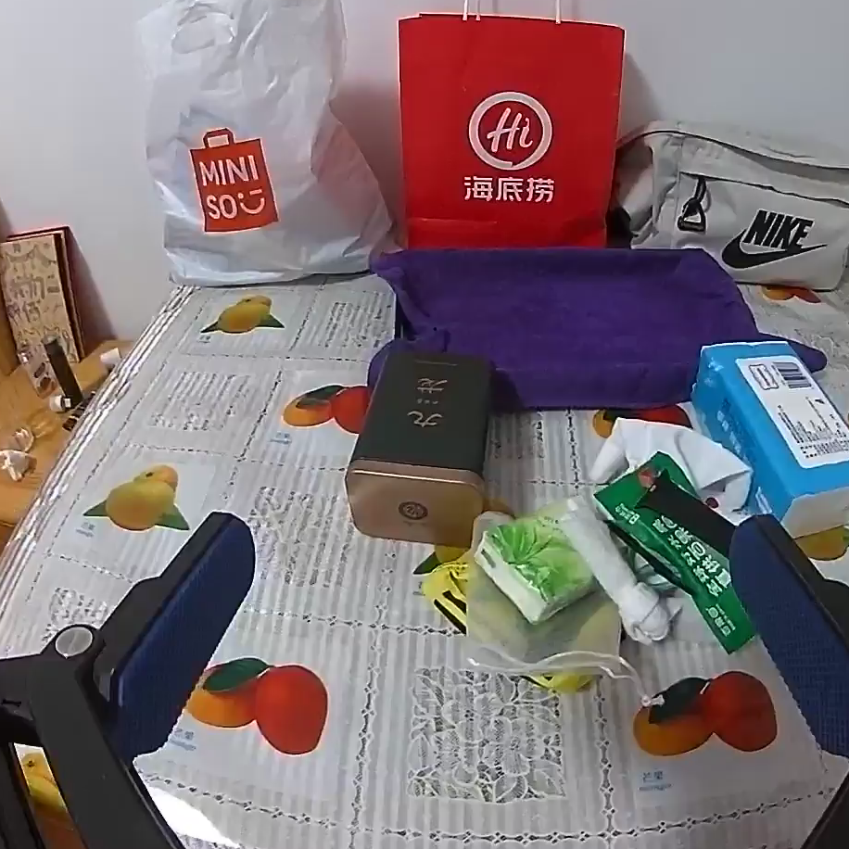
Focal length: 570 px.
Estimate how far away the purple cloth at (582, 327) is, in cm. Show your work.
Physical span ≈ 34.1 cm
Edges: (398, 330), (756, 326)
Apparent span = √((756 − 398)² + (330 − 326)²) = 358 px
Depth = focal length × physical span / apparent span = 570 × 34.1 / 358 = 54.3 cm
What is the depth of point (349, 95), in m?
0.635
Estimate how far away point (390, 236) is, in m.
0.642
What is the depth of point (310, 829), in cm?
19.6
